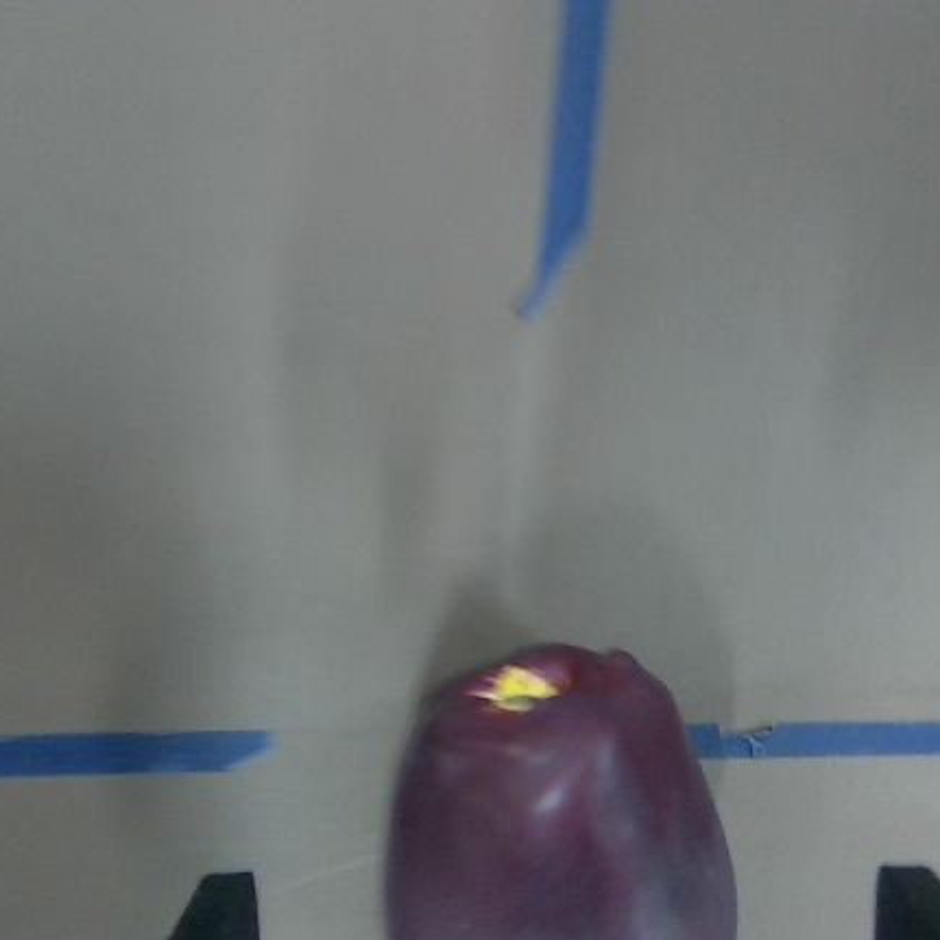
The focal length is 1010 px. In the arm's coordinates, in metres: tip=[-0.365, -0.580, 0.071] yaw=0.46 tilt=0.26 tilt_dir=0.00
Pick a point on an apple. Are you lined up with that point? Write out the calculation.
Apple: at (563, 875)
Where the gripper would land: (524, 825)
Gap right in the picture ≈ 0.007 m
Gap up in the picture ≈ -0.009 m
Picture right, in the arm's axes = (cos(yaw), sin(yaw)) = (cos(0.46), sin(0.46)) = (0.896, 0.444)
Picture up, in the arm's axes = (-sin(yaw), cos(yaw)) = (-0.444, 0.896)
Move = gap right * picture right + gap up * picture up = 0.007 * (0.896, 0.444) + (-0.009) * (-0.444, 0.896) = (0.010, -0.005) m
Target = tip + move = (-0.365, -0.580) + (0.010, -0.005) = (-0.355, -0.585) m
Distance to move = sqrt(0.010^2 + (-0.005)^2) = 0.011 m
Lined up (within 0.02 m)? 0.011 < 0.02, so yes
